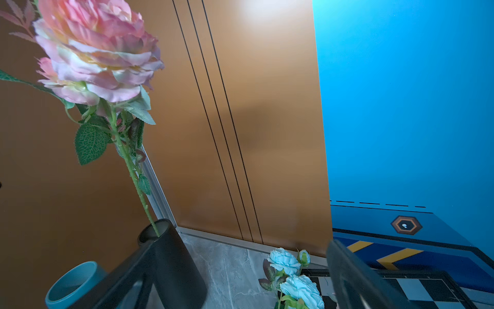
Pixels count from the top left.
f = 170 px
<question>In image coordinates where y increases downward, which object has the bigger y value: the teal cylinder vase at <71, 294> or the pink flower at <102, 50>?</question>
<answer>The teal cylinder vase</answer>
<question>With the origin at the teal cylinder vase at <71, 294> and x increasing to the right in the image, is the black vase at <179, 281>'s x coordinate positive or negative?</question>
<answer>Positive</answer>
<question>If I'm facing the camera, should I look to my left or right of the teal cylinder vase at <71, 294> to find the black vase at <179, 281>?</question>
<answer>Left</answer>
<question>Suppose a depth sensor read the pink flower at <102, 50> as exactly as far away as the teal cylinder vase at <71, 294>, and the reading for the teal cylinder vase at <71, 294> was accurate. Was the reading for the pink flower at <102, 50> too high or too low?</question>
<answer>Too high</answer>
